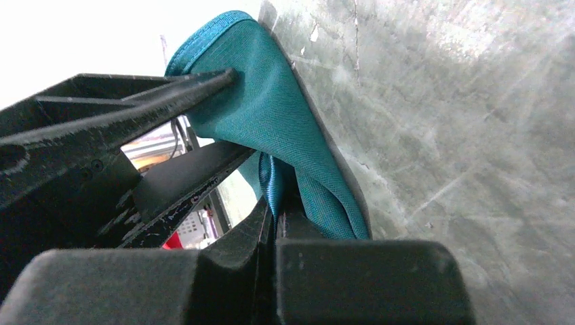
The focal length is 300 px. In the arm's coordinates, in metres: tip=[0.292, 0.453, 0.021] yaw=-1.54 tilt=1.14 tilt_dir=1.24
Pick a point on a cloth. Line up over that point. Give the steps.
Cloth: pixel (256, 115)
Going straight down, the gripper lands at: (281, 198)
Offset right in the image ≈ 0.008 m, ignoring height (the point only appears left of the landing spot because of the viewpoint)
Offset up in the image ≈ 0.050 m
Image right, in the arm's axes = (cos(yaw), sin(yaw)) = (cos(-1.54), sin(-1.54)) = (0.031, -1.000)
Image up, in the arm's axes = (-sin(yaw), cos(yaw)) = (1.000, 0.031)
Move = offset right × image right + offset up × image up = 0.008 × (0.031, -1.000) + 0.050 × (1.000, 0.031) = (0.050, -0.006) m
New position = tip + move = (0.292, 0.453) + (0.050, -0.006) = (0.342, 0.447) m
Distance to move = √(0.050² + (-0.006)²) = 0.050 m
Lined up to begin with (within 0.02 m)? 0.050 ≥ 0.02, so no
